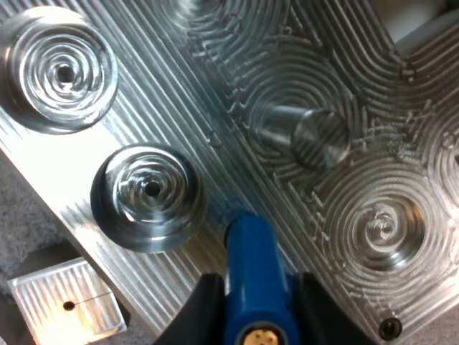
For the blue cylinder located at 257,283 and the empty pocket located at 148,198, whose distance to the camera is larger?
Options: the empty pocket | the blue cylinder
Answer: the empty pocket
